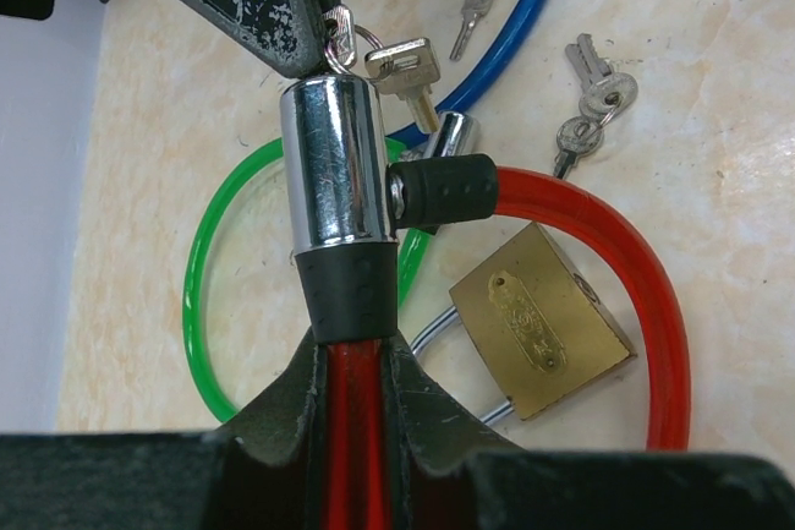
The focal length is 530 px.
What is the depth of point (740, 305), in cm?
17.8
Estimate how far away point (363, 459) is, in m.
0.105
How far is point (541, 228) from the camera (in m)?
0.220
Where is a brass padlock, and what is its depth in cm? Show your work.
Position in the image: (547, 335)
Edges: (493, 253), (579, 387)
Apparent size = sqrt((579 - 493)**2 + (387 - 253)**2) = 159 px
Real size ~ 6.5 cm
Depth = focal length * real size / apparent size = 530 * 6.5 / 159 = 21.7 cm
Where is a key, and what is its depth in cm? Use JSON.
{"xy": [403, 69], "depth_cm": 13.3}
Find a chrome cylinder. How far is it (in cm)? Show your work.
Position in the image: (334, 151)
Edges: (325, 75), (344, 244)
Apparent size = sqrt((344 - 325)**2 + (244 - 75)**2) = 170 px
Real size ~ 3.9 cm
Depth = focal length * real size / apparent size = 530 * 3.9 / 170 = 12.2 cm
